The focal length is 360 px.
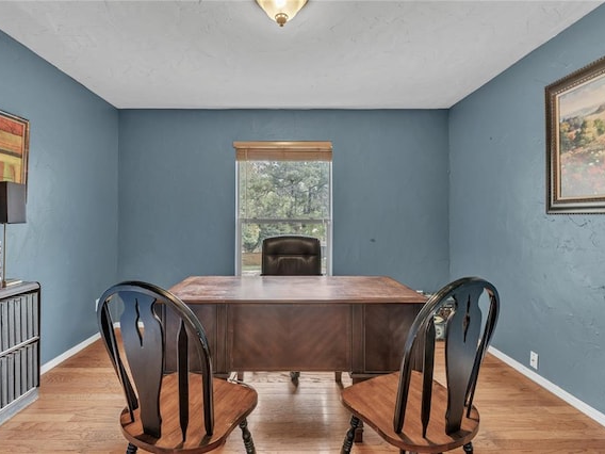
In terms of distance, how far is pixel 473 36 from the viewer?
243cm

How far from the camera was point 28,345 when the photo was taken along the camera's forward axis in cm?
216

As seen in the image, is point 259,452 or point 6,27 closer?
point 259,452

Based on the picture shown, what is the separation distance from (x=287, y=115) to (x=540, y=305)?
288 centimetres

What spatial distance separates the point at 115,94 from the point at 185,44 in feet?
4.54

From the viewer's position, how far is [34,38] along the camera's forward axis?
2391 mm

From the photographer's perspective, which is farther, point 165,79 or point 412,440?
point 165,79

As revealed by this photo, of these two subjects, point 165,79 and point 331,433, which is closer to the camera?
point 331,433

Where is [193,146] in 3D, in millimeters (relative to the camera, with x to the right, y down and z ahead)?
(-1196, -879, 3918)

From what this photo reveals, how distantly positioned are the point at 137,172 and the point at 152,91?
0.95 metres

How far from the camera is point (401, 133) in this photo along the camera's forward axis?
4004 mm

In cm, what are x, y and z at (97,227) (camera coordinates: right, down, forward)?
(-204, 1, 354)

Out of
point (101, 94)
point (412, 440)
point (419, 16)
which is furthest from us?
point (101, 94)

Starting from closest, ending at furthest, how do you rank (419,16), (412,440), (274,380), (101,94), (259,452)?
(412,440), (259,452), (419,16), (274,380), (101,94)

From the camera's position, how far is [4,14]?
2.10m

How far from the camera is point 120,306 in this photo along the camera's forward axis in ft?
12.7

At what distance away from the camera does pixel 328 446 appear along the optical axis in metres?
1.89

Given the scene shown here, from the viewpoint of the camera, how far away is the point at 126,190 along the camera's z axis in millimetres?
3898

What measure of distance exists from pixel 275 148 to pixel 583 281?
286 centimetres

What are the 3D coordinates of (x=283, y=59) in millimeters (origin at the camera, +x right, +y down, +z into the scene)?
(-143, -1262, 2716)

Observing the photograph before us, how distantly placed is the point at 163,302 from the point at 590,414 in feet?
8.42

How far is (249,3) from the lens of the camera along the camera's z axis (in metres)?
2.02

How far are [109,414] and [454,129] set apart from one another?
3.96 metres
